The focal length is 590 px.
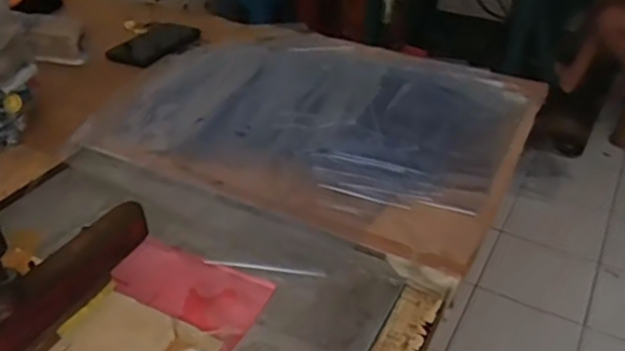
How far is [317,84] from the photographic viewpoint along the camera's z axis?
806 millimetres

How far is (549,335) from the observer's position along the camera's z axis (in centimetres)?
175.0

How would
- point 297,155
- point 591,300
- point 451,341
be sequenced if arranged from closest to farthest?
point 297,155 → point 451,341 → point 591,300

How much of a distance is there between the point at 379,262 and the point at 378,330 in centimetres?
8.6

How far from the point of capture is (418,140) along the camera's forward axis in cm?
71.9

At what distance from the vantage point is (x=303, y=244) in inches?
22.34

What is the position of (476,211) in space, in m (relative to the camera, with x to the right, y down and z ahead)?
(0.164, 0.036, 0.609)

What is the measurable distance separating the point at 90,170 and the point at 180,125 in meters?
0.130

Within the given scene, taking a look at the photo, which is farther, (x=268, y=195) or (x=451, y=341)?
(x=451, y=341)

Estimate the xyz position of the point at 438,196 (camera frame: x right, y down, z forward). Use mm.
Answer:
(131, 22, 634)

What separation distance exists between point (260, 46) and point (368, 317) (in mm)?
591

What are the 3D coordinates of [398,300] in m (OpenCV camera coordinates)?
(0.074, 0.108, 0.517)

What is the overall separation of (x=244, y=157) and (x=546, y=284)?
5.044ft

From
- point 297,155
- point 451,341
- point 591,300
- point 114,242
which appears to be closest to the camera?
point 114,242

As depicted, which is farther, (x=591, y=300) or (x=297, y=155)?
(x=591, y=300)

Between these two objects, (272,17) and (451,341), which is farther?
(272,17)

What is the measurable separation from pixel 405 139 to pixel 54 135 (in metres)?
0.430

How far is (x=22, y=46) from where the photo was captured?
2.397 feet

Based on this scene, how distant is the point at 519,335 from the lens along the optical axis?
5.725ft

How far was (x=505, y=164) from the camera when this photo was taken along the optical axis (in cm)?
69.6

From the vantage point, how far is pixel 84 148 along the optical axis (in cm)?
68.4

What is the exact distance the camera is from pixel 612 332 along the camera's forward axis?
179.9 centimetres

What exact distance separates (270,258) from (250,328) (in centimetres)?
8.5
